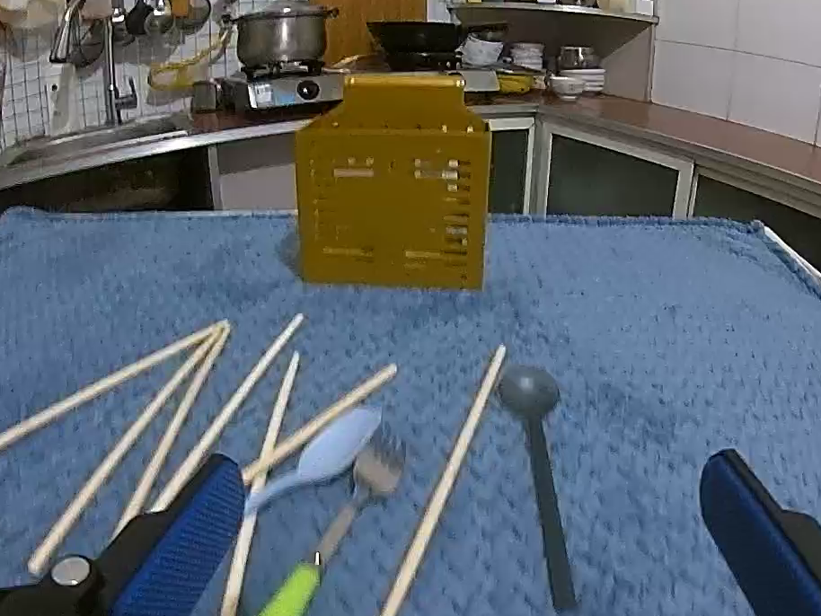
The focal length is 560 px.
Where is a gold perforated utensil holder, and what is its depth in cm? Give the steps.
Location: (393, 184)
Endpoints: (296, 178), (488, 183)
Apparent size = sqrt((488 - 296)^2 + (183 - 178)^2) = 192 px
Actual size ≈ 14.9 cm
Depth = focal length * actual size / apparent size = 560 * 14.9 / 192 = 43.5 cm
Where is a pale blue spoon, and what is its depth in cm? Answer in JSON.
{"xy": [333, 449], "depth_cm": 26.9}
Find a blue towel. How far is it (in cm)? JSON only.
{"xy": [692, 332], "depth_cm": 40.7}
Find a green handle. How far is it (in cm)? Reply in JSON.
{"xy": [288, 611], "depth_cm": 18.1}
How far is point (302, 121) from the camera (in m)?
1.162
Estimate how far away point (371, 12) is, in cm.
167.4
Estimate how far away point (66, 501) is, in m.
0.216
